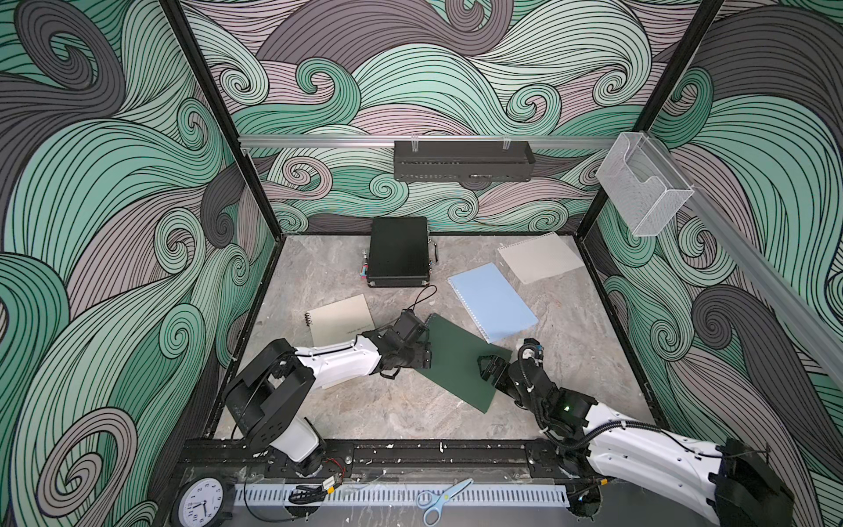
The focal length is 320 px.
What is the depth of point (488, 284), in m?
1.084
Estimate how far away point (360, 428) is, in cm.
79.8
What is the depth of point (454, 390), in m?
0.861
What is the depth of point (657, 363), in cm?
89.5
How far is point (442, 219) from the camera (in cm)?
122.7
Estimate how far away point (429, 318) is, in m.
0.995
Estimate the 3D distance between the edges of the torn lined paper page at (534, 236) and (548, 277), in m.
0.188
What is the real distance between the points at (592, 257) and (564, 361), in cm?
49.5
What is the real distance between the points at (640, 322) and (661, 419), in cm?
26.4
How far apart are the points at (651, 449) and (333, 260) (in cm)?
98.7
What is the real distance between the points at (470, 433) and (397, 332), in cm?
33.6
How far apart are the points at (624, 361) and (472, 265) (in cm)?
53.0
